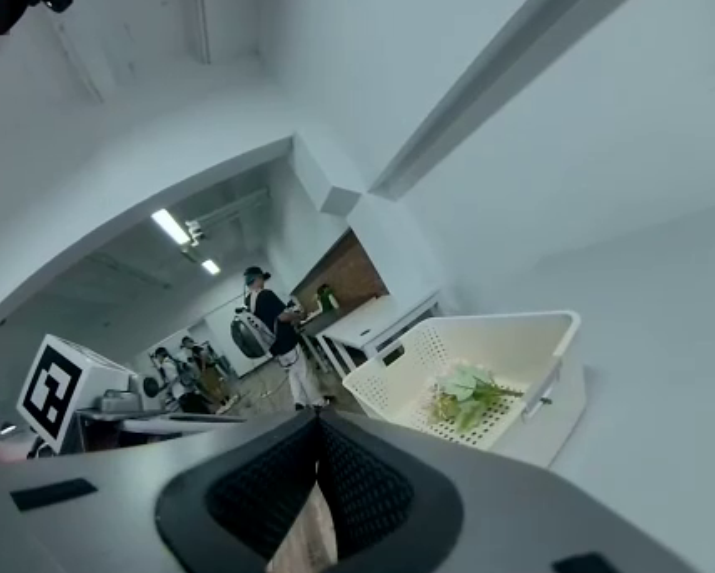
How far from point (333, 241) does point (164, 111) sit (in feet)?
6.100

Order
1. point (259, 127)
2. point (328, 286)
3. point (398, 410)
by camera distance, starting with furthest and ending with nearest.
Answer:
point (328, 286) > point (259, 127) > point (398, 410)

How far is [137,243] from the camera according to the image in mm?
2988

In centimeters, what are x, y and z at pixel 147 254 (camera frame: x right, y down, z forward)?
(-363.8, -55.6, 350.2)

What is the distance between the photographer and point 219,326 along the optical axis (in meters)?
5.047

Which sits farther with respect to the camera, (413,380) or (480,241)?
(480,241)

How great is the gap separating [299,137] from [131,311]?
5.645m

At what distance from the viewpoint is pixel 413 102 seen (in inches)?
38.04

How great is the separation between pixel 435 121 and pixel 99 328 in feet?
22.892

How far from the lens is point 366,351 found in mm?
1239

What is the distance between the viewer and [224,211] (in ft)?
9.922

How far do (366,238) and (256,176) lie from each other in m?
2.242

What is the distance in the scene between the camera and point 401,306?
4.851ft

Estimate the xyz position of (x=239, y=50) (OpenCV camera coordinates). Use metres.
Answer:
(-0.874, -1.910, 1.433)

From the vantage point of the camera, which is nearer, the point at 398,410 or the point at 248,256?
the point at 398,410

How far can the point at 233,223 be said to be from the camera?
399.9cm

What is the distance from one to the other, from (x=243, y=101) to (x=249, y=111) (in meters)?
0.112

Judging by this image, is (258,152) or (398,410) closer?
(398,410)

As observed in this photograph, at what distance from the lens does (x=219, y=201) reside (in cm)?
319.6

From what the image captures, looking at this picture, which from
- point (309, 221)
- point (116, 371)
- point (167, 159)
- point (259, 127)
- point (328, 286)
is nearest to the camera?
point (116, 371)

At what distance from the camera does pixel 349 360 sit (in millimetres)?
1903

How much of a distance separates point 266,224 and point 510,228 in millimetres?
4152

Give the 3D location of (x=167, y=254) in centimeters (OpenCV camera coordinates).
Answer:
(-359.1, -60.8, 398.8)
